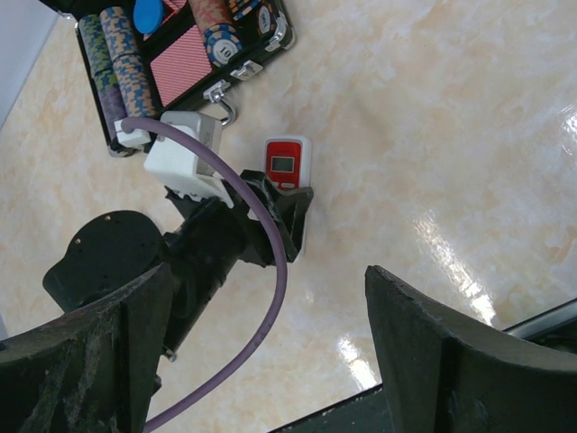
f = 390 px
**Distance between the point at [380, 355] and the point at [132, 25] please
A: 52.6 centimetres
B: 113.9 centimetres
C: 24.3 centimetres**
A

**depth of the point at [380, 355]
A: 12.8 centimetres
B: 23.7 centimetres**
A

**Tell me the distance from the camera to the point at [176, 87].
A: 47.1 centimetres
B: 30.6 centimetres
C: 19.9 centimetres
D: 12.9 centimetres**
A

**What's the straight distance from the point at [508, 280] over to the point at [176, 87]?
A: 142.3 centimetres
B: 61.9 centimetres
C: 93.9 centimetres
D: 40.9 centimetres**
D

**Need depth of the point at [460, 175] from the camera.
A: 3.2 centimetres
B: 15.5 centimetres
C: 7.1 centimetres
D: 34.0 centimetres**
D

